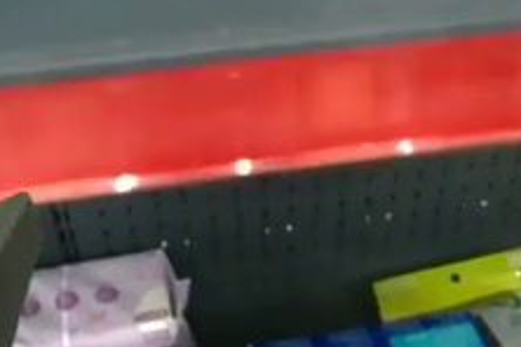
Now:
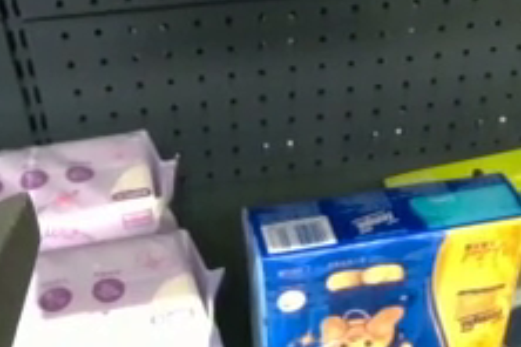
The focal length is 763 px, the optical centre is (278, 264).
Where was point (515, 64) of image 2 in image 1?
[490, 177]
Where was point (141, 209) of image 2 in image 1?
[161, 328]
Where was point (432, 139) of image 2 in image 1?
[417, 241]
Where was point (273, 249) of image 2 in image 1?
out of view
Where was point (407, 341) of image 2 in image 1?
out of view
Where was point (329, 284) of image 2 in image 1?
out of view
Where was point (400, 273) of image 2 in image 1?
out of view
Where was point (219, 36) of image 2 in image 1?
hidden
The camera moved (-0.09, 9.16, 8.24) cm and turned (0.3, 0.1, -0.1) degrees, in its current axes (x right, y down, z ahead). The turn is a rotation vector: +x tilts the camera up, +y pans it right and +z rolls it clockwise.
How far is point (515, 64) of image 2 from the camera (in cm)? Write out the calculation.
In image 1: (490, 177)
Lens distortion: small
Corrected for the turn = (490, 177) rotated by (-0.3, -0.1, 0.1) degrees = (489, 181)
Parallax in y = 181 - 64 = 117 px
Pixels from centre = 181 - 264 = -83 px
Depth = (focal length · move down - pixels from centre · move ahead) / parallax = (763 · 9.16 - (-83) · 8.24) / 117 = (6989.08 - (-683.92)) / 117 = 7673 / 117 = 65.6 cm
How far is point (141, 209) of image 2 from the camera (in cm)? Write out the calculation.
In image 1: (161, 328)
Lens distortion: small
Corrected for the turn = (161, 328) rotated by (-0.3, -0.1, 0.1) degrees = (159, 332)
Parallax in y = 332 - 209 = 123 px
Pixels from centre = 332 - 264 = 68 px
Depth = (focal length · move down - pixels from centre · move ahead) / parallax = (763 · 9.16 - 68 · 8.24) / 123 = (6989.08 - 560.32) / 123 = 6428.76 / 123 = 52.3 cm
